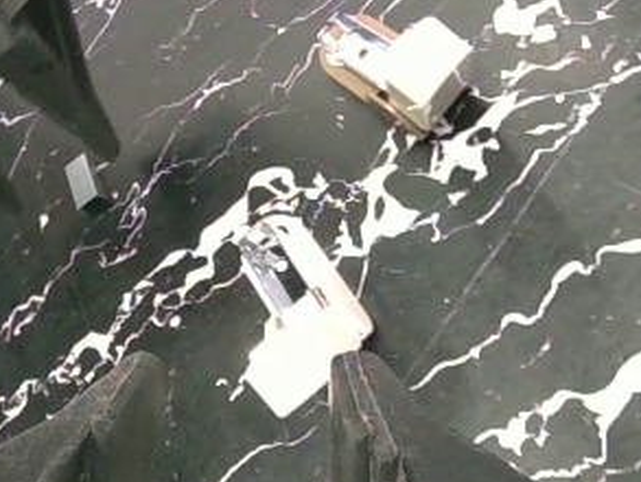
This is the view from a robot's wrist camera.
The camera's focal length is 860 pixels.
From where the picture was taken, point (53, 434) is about 100 mm away.
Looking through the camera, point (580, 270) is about 270 mm away.
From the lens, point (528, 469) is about 259 mm away.
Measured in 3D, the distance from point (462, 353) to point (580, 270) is 45 mm.
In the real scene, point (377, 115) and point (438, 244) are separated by 59 mm, point to point.
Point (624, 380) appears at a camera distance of 253 mm.
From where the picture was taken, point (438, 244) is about 296 mm away.
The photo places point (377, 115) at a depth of 324 mm.
